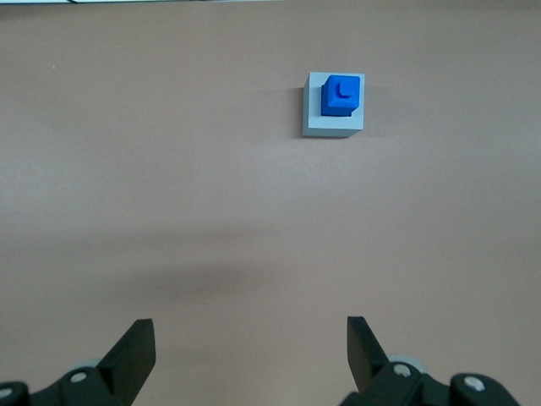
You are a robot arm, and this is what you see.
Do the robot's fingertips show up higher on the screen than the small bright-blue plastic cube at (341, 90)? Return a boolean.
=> false
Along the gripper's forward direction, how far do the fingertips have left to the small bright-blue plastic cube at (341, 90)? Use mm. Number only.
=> 338
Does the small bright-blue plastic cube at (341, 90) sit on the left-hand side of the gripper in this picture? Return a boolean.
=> false
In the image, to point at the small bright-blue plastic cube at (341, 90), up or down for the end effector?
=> up
